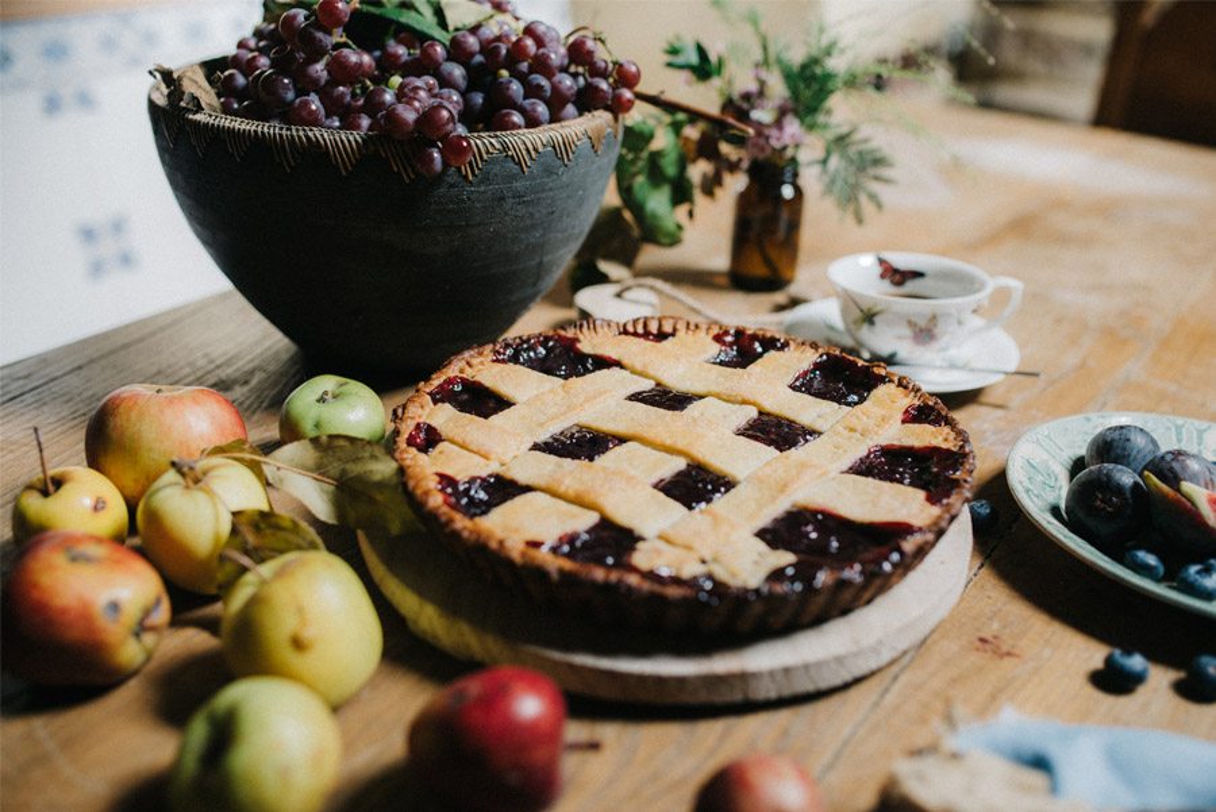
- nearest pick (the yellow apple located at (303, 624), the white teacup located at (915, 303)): The yellow apple
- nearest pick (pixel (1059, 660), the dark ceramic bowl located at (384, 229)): Pixel (1059, 660)
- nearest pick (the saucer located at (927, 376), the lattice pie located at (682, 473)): The lattice pie
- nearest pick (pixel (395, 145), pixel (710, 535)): Pixel (710, 535)
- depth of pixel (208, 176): 68 cm
